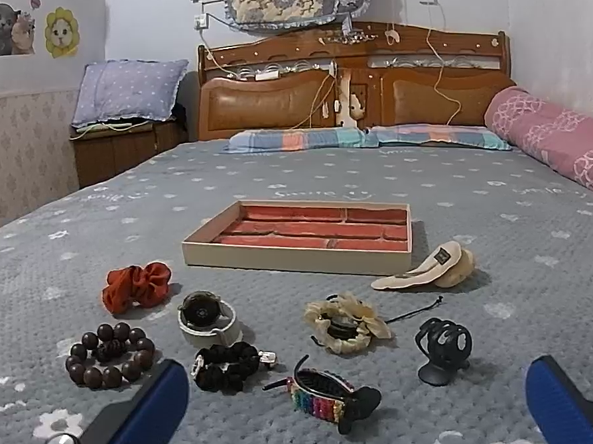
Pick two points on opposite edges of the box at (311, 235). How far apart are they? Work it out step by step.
True span ≈ 34.6 cm
Edges: (195, 230), (411, 241)
Span in the image = √((411 − 195)² + (241 − 230)²) = 216 px
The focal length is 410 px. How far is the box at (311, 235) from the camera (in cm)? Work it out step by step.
Depth = focal length × true span ÷ span in the image = 410 × 34.6 ÷ 216 = 65.7 cm
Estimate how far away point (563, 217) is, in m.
0.753
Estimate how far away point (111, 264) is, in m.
0.561
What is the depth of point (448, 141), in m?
1.742
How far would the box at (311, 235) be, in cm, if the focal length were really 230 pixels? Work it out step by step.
Depth = focal length × true span ÷ span in the image = 230 × 34.6 ÷ 216 = 36.8 cm
